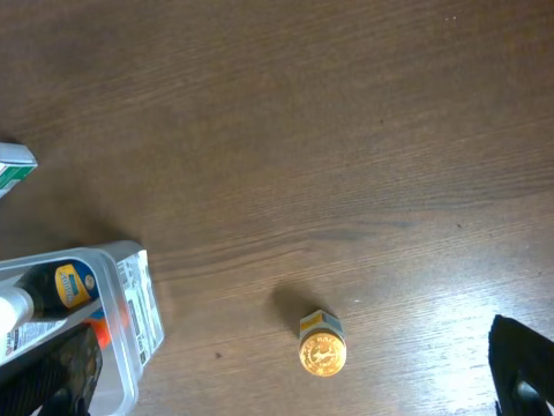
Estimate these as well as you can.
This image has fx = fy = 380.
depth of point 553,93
The camera is 33.0 centimetres from point 553,93.

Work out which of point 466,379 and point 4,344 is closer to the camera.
Point 4,344 is the nearer one.

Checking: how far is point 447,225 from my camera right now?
Around 34.7 centimetres.

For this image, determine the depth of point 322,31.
Roughly 33.8 centimetres from the viewpoint.

